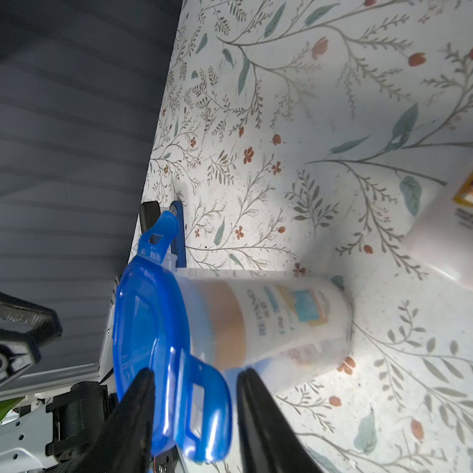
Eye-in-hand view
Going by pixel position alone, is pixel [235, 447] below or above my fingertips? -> below
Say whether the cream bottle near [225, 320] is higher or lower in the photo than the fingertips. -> higher
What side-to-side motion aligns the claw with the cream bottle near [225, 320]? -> 0.012 m right
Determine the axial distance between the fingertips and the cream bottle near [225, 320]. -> 0.032 m
